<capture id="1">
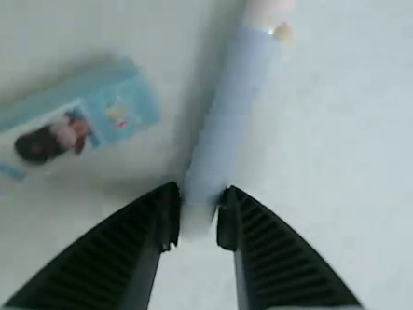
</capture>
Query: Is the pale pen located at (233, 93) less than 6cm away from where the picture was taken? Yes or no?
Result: no
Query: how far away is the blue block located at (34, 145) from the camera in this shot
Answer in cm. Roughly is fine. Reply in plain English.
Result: I'd say 13cm.
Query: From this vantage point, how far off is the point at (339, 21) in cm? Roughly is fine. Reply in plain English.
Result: It's about 15cm away.
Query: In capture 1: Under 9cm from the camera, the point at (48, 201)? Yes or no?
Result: no
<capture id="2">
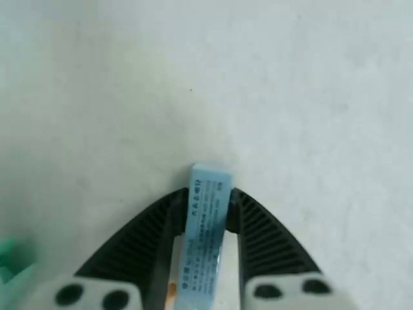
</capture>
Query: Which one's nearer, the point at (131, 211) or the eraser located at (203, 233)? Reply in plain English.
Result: The eraser located at (203, 233), I think.
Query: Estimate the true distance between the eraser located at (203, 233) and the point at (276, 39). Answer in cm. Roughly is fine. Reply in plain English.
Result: Around 10cm.
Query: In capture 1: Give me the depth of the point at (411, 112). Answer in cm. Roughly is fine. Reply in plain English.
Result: Estimated at 16cm.
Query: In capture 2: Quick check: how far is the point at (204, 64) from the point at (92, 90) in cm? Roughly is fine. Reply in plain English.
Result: Approximately 6cm.
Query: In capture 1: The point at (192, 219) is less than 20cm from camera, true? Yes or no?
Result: yes
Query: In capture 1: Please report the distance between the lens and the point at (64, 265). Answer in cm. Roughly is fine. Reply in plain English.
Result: 10cm from the camera.
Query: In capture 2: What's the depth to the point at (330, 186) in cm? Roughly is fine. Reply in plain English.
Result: 15cm, roughly.
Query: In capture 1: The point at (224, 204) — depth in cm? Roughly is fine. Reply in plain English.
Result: 13cm.
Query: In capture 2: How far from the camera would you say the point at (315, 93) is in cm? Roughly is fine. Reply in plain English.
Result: The point at (315, 93) sits about 14cm away.
